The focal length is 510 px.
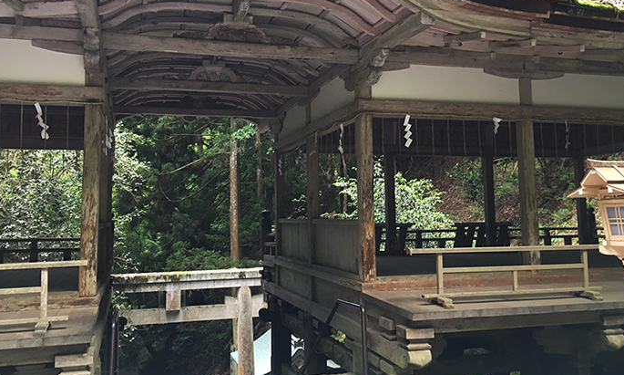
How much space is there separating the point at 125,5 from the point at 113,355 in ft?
12.8

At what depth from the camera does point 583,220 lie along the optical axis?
13345 millimetres

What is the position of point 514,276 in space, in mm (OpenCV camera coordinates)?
(2384, 1053, 5968)

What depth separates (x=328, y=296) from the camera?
832cm

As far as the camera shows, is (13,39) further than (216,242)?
No

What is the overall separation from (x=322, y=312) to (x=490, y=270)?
3317mm

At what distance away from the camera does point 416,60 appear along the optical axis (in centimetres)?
727

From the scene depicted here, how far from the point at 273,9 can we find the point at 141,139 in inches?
611

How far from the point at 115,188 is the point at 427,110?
14.9m

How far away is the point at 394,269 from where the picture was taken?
8546 mm

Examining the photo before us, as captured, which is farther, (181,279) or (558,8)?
(181,279)

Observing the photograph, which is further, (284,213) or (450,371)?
(284,213)

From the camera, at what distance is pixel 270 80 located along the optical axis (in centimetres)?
946

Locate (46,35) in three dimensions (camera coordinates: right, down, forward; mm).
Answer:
(-3203, -1837, 6235)

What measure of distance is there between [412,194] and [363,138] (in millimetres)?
11015

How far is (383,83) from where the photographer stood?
7.22 meters

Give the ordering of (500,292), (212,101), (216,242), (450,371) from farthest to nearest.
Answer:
1. (216,242)
2. (212,101)
3. (450,371)
4. (500,292)

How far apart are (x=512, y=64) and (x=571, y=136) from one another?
620 cm

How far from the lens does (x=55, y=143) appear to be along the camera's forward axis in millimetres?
11604

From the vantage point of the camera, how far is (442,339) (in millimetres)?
6120

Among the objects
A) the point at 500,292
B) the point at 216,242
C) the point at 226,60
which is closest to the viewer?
the point at 500,292

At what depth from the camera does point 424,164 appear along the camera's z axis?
77.5ft

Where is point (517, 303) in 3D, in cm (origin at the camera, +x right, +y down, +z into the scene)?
(237, 133, 582)
